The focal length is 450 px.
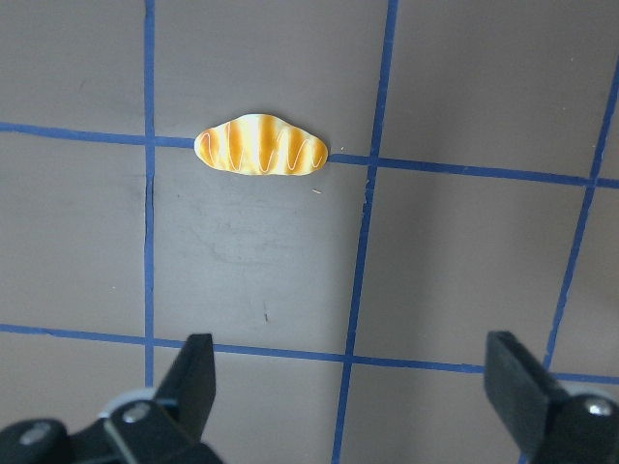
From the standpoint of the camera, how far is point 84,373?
52.8 centimetres

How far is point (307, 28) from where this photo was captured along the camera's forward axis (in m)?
0.442

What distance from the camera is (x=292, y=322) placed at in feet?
1.685

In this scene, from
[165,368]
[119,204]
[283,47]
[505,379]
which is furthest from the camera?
[165,368]

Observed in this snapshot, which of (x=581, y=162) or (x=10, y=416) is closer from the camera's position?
(x=581, y=162)

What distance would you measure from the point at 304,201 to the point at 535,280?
27.4 cm

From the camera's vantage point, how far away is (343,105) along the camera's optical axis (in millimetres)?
459

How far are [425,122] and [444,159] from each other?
0.146 feet

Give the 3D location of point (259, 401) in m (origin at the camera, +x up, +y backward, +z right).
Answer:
(-0.201, -0.536, -0.063)

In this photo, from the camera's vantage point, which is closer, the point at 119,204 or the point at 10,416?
the point at 119,204

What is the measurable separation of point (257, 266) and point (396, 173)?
0.181m

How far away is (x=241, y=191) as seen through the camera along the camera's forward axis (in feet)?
1.574

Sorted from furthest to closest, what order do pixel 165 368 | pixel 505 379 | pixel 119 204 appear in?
pixel 165 368
pixel 119 204
pixel 505 379

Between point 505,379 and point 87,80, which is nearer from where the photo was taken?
point 505,379

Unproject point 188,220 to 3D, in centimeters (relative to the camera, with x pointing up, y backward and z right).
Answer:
(1.4, -48.7, -13.5)

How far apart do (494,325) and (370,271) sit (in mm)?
158

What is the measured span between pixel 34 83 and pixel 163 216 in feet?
0.604

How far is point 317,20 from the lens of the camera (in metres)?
0.440

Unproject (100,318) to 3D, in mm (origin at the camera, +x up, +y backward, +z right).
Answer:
(-97, -513, -242)

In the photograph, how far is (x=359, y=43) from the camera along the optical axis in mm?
445

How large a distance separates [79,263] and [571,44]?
0.564m

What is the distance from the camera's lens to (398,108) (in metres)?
0.460

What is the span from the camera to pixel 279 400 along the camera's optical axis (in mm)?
536
